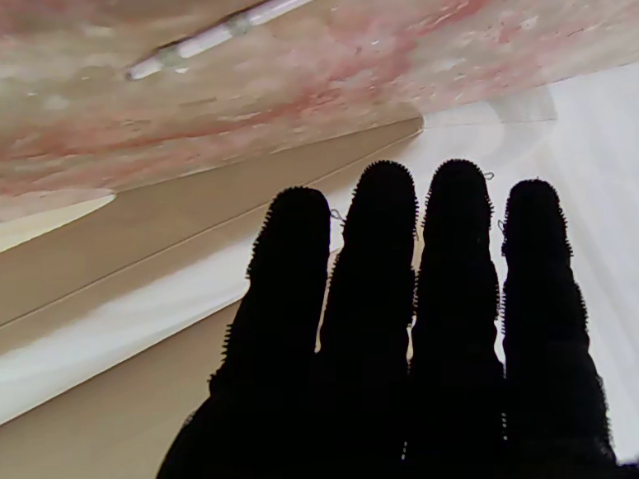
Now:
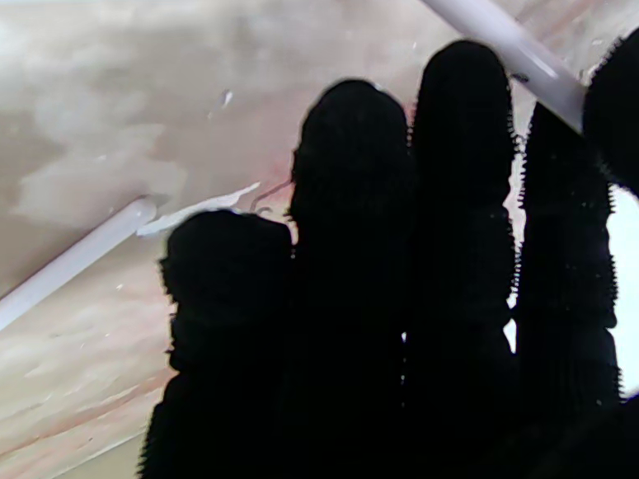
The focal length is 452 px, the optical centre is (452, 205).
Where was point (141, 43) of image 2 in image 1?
out of view
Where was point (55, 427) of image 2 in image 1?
[190, 135]
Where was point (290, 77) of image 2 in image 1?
out of view
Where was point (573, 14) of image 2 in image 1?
out of view
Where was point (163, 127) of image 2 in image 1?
out of view
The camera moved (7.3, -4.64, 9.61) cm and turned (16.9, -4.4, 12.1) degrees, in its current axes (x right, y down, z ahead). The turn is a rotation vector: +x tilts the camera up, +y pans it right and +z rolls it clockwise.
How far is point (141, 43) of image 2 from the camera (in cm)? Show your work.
In image 1: out of view, so can't triangulate
Depth by eye ≈ 10.2 cm
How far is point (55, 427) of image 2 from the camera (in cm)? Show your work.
In image 1: (190, 135)
Lens distortion: too large to triangulate
Depth by eye ≈ 28.7 cm
